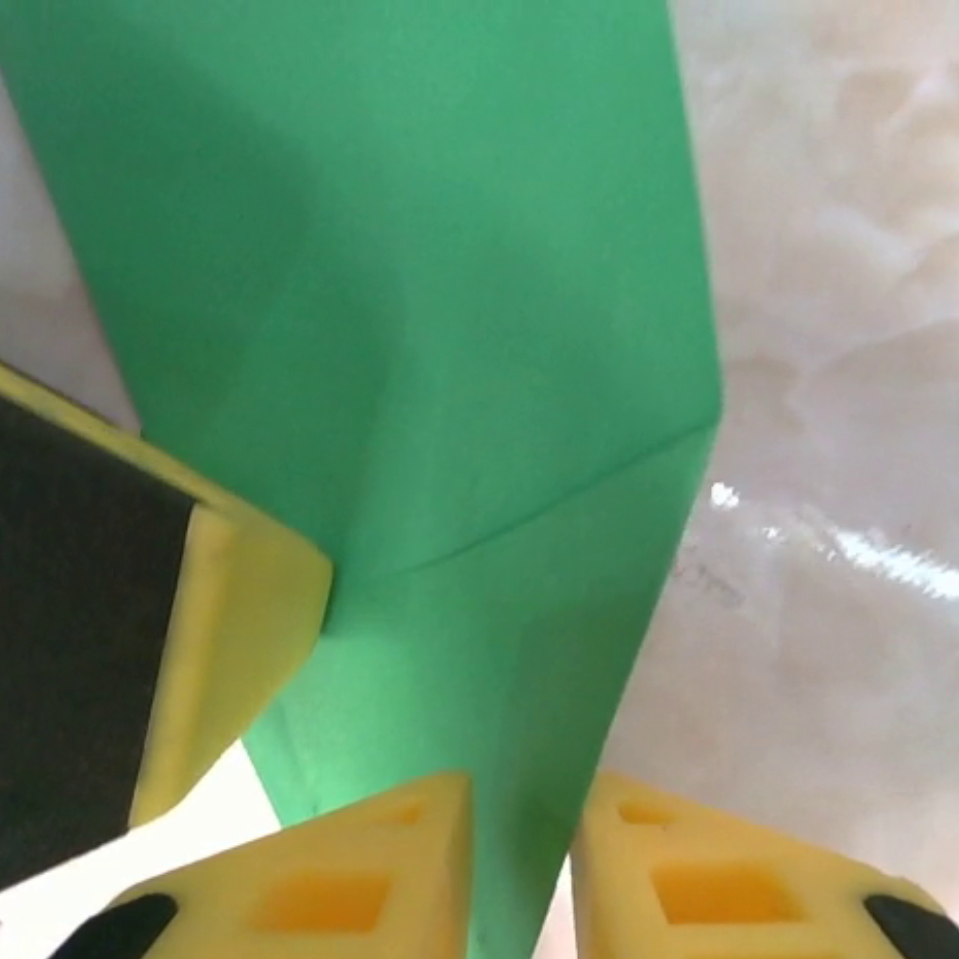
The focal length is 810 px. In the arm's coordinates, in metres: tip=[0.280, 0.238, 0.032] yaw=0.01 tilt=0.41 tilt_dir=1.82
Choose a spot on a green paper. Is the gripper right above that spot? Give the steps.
Green paper: at (386, 236)
Where the gripper would land: (538, 741)
Gap right in the picture ≈ -0.021 m
Gap up in the picture ≈ 0.072 m
Picture right, in the arm's axes = (cos(yaw), sin(yaw)) = (cos(0.01), sin(0.01)) = (1.000, 0.010)
Picture up, in the arm's axes = (-sin(yaw), cos(yaw)) = (-0.010, 1.000)
Move = gap right × picture right + gap up × picture up = -0.021 × (1.000, 0.010) + 0.072 × (-0.010, 1.000) = (-0.022, 0.072) m
New position = tip + move = (0.280, 0.238) + (-0.022, 0.072) = (0.258, 0.310) m
Distance to move = √((-0.022)² + 0.072²) = 0.075 m
Lined up (within 0.02 m)? 0.075 ≥ 0.02, so no
